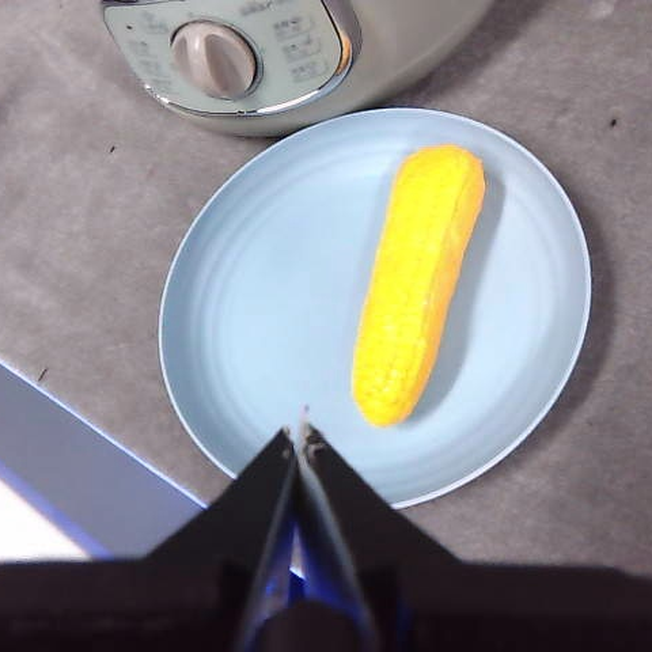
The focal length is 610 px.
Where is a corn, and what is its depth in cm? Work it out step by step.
Location: (419, 280)
Endpoints: (380, 425), (450, 144)
Size in pixels = √((450 - 380)² + (425 - 144)²) = 290 px
Actual size ≈ 12.9 cm
Distance from the camera = focal length · actual size / size in pixels = 610 · 12.9 / 290 = 27.1 cm
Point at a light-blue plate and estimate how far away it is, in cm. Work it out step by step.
Location: (246, 300)
Endpoints: (173, 262), (584, 342)
Size in pixels = √((584 - 173)² + (342 - 262)²) = 419 px
Actual size ≈ 20.0 cm
Distance from the camera = focal length · actual size / size in pixels = 610 · 20.0 / 419 = 29.1 cm
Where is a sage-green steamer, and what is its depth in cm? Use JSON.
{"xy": [397, 34], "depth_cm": 28.7}
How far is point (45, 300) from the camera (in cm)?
37.9
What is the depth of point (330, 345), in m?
0.297
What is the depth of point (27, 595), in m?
0.053
